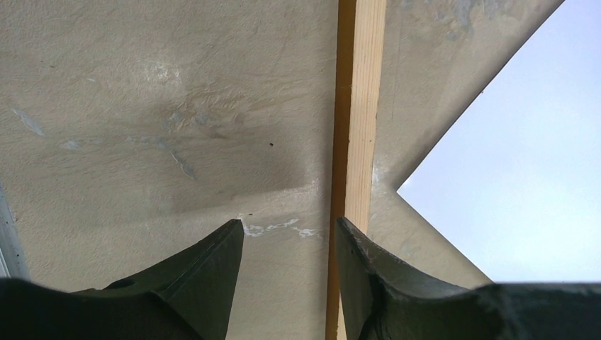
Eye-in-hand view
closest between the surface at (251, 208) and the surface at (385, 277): The surface at (385, 277)
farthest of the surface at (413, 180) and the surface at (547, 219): The surface at (547, 219)
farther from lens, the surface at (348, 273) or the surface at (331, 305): The surface at (331, 305)
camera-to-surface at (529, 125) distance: 203 millimetres
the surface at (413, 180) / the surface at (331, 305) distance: 98 millimetres
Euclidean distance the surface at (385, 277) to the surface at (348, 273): 34 millimetres
